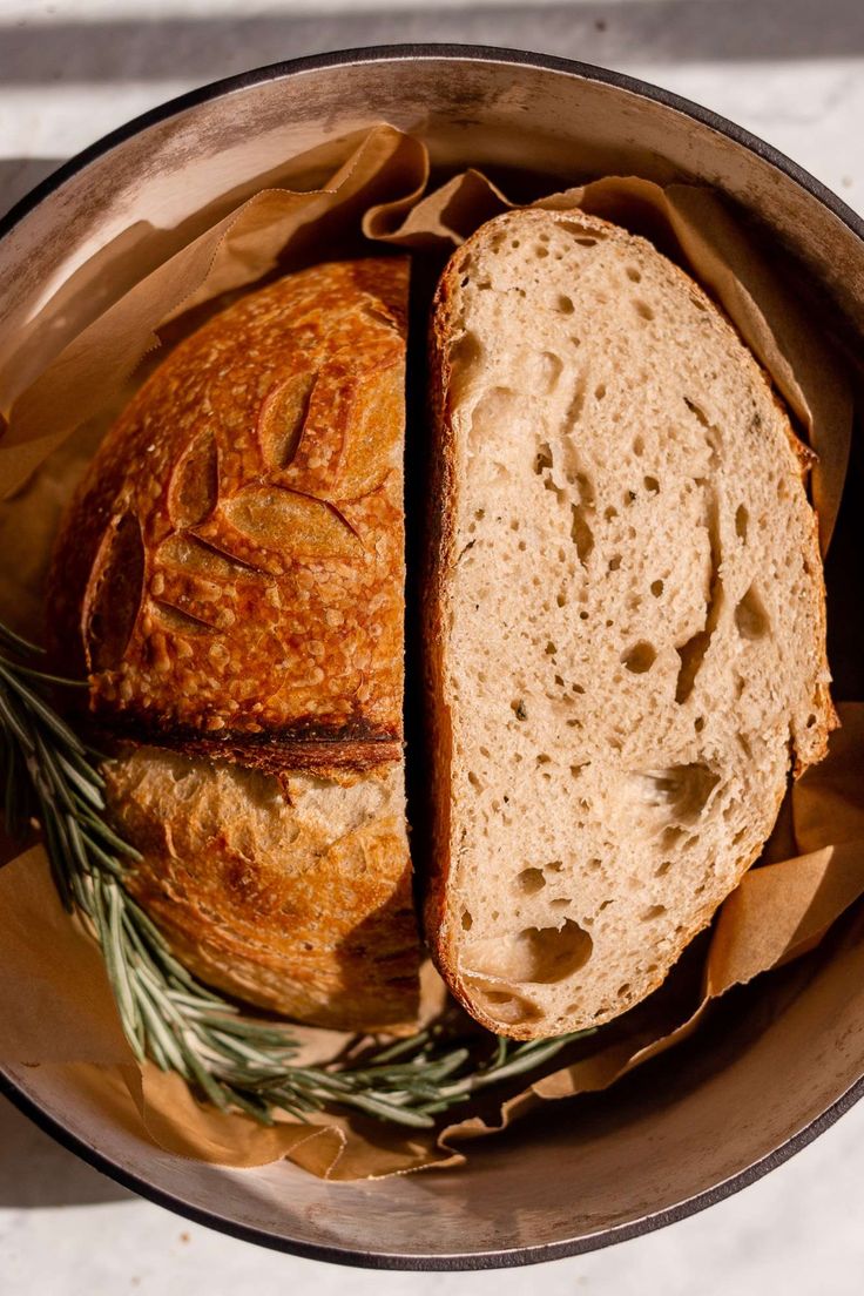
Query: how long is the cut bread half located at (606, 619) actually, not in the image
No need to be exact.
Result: Around 20 cm.
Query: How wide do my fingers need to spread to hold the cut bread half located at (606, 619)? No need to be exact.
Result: Around 10 cm.
